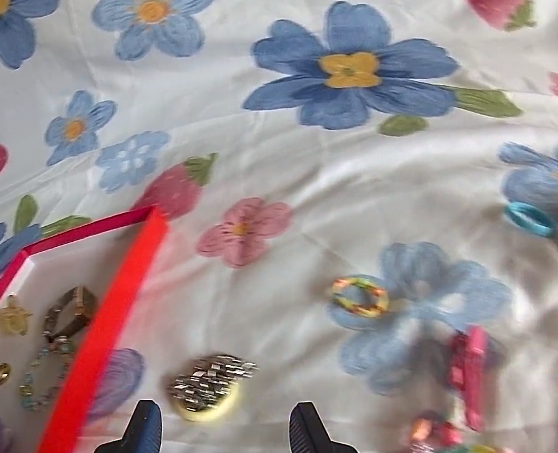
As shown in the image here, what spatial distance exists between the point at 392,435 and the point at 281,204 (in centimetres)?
20.8

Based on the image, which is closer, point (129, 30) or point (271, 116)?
point (271, 116)

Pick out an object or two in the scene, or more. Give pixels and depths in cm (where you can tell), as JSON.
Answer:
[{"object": "chain", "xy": [210, 386]}, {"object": "bed", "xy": [337, 165], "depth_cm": 33.7}]

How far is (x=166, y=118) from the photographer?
0.525m

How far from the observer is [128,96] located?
550 millimetres

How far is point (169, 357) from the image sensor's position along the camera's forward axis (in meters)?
0.232

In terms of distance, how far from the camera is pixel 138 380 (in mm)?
221

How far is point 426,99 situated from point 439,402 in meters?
0.351

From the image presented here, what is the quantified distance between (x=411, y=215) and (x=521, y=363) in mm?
133

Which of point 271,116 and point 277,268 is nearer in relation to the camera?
point 277,268

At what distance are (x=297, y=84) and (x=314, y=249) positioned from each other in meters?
0.310

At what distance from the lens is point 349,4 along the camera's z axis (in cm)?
48.8

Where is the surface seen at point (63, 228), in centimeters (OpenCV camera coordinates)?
(-27.3, -0.7, 44.1)

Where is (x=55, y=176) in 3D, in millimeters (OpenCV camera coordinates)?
(-335, -93, 517)

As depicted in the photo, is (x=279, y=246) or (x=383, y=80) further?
(x=383, y=80)

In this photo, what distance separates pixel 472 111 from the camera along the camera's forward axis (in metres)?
0.375

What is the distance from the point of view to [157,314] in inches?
10.55

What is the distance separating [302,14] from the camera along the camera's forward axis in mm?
499
